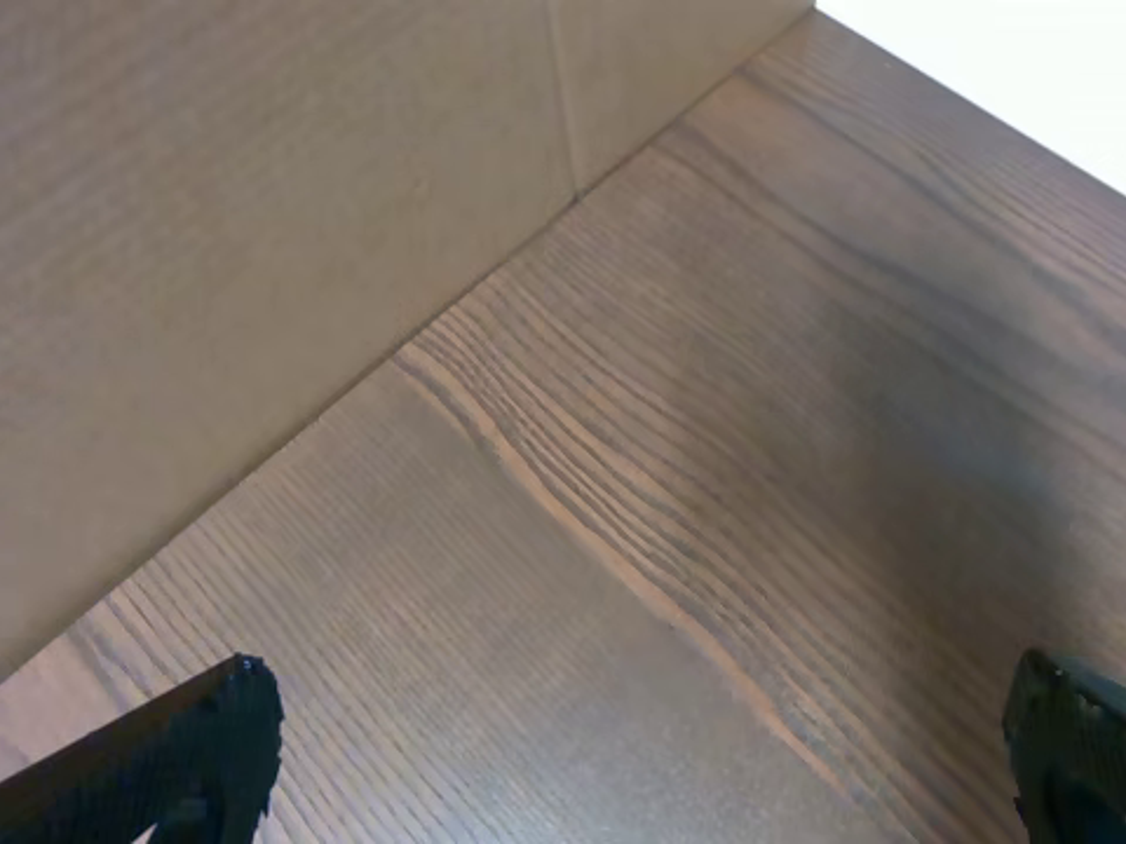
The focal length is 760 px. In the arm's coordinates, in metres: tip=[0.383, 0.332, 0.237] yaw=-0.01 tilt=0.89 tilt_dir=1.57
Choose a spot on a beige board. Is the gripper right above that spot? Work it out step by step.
Beige board: at (648, 50)
Spot straight below the gripper: (619, 751)
Gap right in the picture ≈ 0.010 m
Gap up in the picture ≈ 0.327 m
Picture right, in the arm's axes = (cos(yaw), sin(yaw)) = (cos(-0.01), sin(-0.01)) = (1.000, -0.010)
Picture up, in the arm's axes = (-sin(yaw), cos(yaw)) = (0.010, 1.000)
Move = gap right * picture right + gap up * picture up = 0.010 * (1.000, -0.010) + 0.327 * (0.010, 1.000) = (0.013, 0.327) m
Target = tip + move = (0.383, 0.332) + (0.013, 0.327) = (0.396, 0.659) m
Length of the move = sqrt(0.013^2 + 0.327^2) = 0.327 m
Lined up (within 0.02 m)? 0.327 >= 0.02, so no
